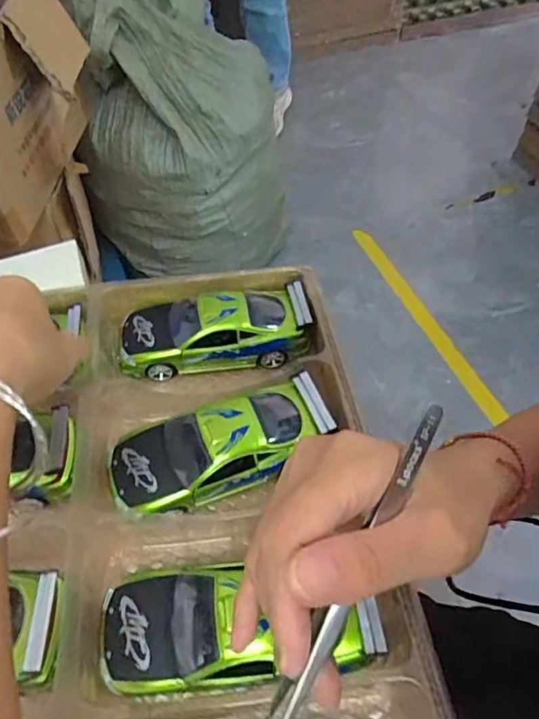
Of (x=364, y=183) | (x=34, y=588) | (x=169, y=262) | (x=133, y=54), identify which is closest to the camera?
(x=34, y=588)

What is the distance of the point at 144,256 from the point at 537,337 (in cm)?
95.2

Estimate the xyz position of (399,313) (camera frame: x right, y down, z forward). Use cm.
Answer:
(32.5, -11.8, 135.4)

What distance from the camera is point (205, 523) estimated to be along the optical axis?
1.001 feet

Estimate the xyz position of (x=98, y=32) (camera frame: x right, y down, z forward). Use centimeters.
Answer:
(-28.3, -54.1, 81.4)

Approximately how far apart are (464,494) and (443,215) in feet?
4.727

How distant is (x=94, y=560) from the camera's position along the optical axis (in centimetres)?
28.7

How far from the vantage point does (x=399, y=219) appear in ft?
5.072

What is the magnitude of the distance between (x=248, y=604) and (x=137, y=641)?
0.207ft

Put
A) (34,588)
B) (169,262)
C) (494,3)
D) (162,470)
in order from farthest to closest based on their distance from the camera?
1. (494,3)
2. (169,262)
3. (162,470)
4. (34,588)

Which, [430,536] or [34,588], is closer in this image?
[430,536]

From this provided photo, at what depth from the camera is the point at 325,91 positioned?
1.994 m

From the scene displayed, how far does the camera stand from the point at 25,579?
25.3 cm

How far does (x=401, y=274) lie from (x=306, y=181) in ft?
1.336

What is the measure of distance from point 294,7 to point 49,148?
148.7 centimetres

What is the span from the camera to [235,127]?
3.128 feet

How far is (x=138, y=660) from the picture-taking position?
0.781 feet

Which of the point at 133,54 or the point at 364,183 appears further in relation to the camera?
the point at 364,183

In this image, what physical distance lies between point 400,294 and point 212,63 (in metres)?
0.736

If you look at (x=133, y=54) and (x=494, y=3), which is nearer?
(x=133, y=54)

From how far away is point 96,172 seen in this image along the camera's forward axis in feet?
3.246

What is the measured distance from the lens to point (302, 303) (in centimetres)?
35.8

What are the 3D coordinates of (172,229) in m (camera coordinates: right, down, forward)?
(-0.210, -0.279, 1.091)
